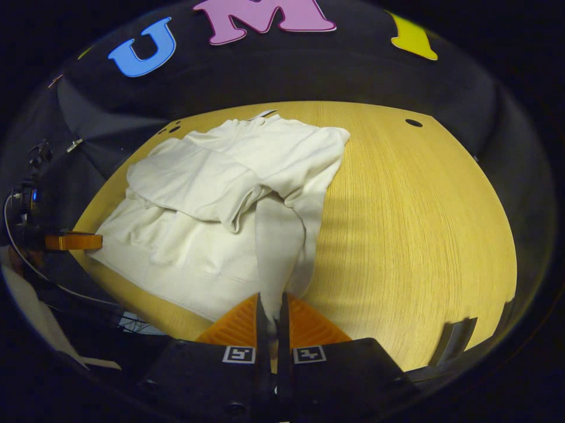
Tell me the distance from the viewpoint to point (236, 224).

0.242 metres, roughly.

What's the distance from my viewpoint to point (362, 261)?

I'd say 0.202 metres.

Between point (163, 207) and point (306, 84), which is nearer the lens?

Point (163, 207), I think.

I'd like to know the distance between point (306, 84) and point (163, 207).

About 0.592 metres, straight-line.

How far does the camera sit from point (166, 92)?

Depth: 0.503 metres.

Which of point (289, 142) and point (229, 205) is the camera farther from?

I think point (289, 142).

